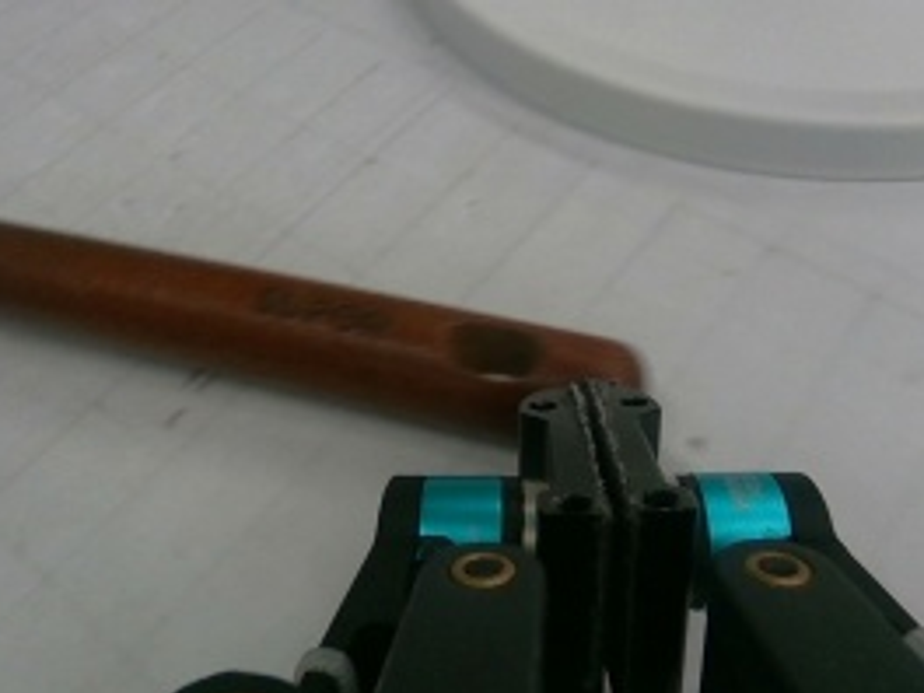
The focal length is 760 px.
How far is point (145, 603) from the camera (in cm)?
11.3
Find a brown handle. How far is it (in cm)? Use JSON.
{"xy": [428, 358], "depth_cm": 11.0}
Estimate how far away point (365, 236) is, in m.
0.15
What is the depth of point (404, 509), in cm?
8.1
